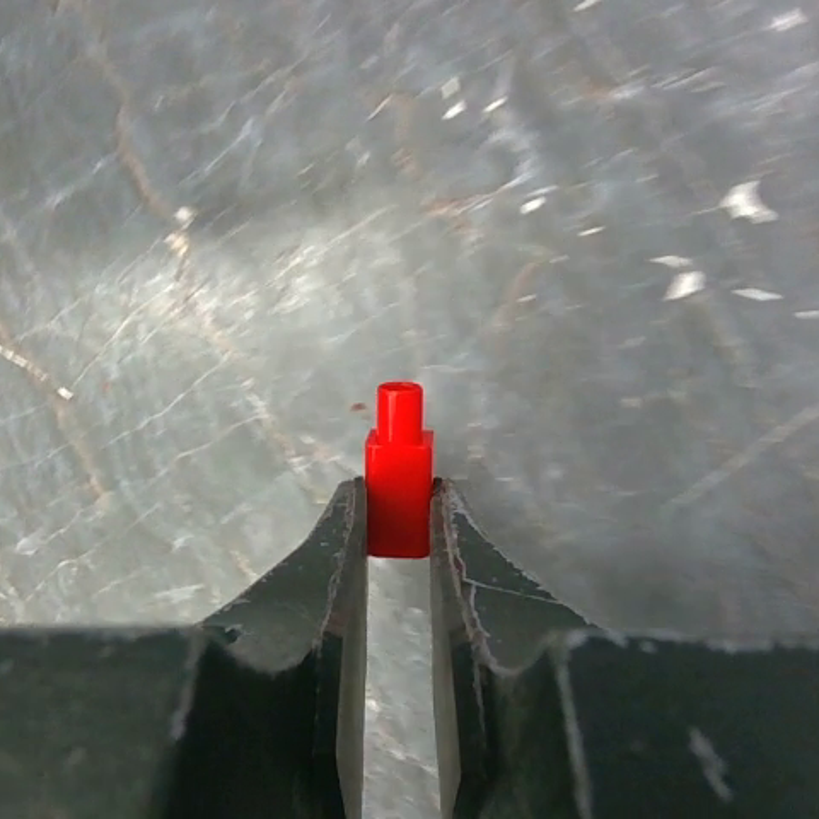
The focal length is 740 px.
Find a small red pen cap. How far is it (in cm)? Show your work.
Position in the image: (398, 470)
Opposite edges: (400, 383), (400, 557)
Span in pixels = 557 - 383 = 174 px
Physical span: about 3.4 cm
Distance from the camera = focal length * physical span / span in pixels = 740 * 3.4 / 174 = 14.5 cm
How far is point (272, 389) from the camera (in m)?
0.189
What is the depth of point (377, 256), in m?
0.187
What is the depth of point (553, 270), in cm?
18.3
